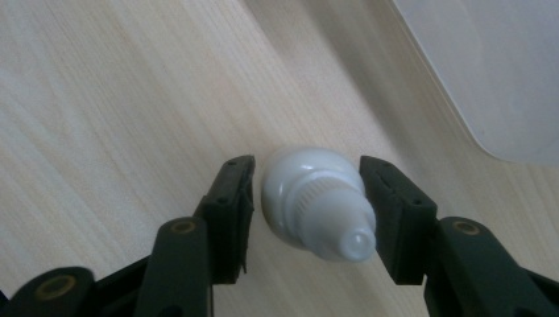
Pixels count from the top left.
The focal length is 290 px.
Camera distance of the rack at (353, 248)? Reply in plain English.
I'd need a view that shows the rack, and this one doesn't.
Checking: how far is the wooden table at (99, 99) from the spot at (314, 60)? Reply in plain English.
roughly 3.7 in
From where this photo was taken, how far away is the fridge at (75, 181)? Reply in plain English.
The camera can't see the fridge from here.
